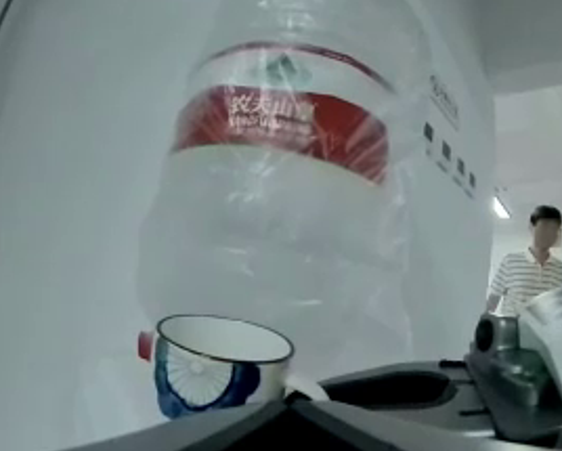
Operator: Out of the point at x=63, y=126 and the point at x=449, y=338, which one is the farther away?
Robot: The point at x=449, y=338
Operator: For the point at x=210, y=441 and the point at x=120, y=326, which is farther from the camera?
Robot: The point at x=120, y=326
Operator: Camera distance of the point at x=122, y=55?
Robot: 334 mm
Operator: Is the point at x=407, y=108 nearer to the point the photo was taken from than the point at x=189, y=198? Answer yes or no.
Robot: No
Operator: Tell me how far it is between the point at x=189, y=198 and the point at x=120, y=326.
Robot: 197 mm
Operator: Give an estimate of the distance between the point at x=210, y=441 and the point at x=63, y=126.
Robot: 351 mm
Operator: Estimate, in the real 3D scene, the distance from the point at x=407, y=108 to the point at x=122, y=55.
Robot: 324 mm
